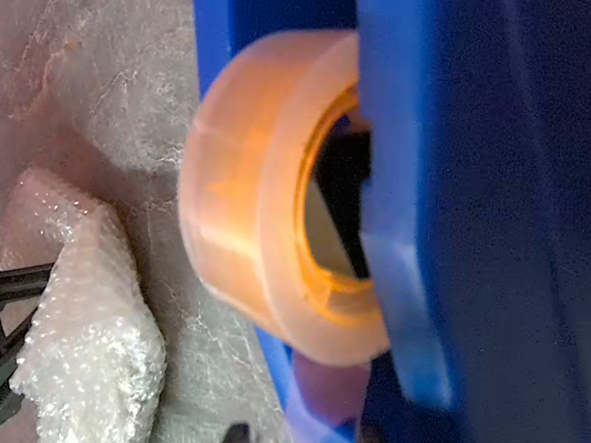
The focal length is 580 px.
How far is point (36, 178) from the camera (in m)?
0.343
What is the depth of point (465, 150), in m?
0.081
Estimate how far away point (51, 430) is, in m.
0.282
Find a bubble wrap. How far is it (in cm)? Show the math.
Pixel: (90, 375)
Edge pixels: (18, 362), (165, 352)
Apparent span = sqrt((165 - 18)^2 + (362 - 352)^2) = 147 px
Physical span: about 7.1 cm
Distance from the camera = focal length * physical span / apparent span = 580 * 7.1 / 147 = 28.0 cm
